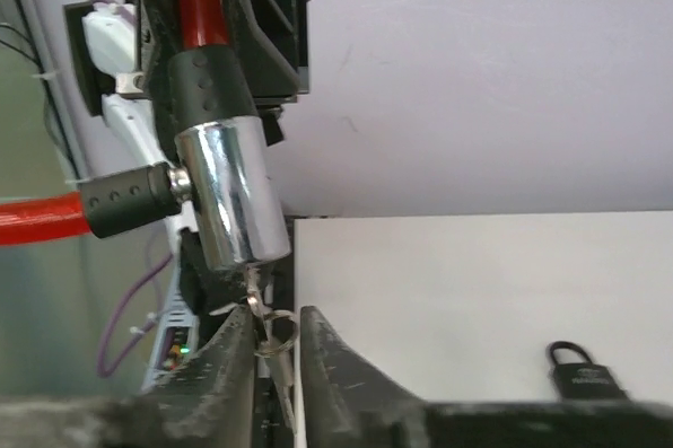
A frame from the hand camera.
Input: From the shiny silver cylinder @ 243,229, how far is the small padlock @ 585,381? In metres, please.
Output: Close to 0.448 metres.
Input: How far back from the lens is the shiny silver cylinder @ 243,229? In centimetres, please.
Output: The depth is 13.0 centimetres.
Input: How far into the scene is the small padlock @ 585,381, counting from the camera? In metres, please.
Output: It's about 0.446 metres away.
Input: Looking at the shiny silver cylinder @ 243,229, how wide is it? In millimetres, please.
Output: Around 21 millimetres across.
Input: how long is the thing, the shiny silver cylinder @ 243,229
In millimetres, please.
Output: close to 39 millimetres
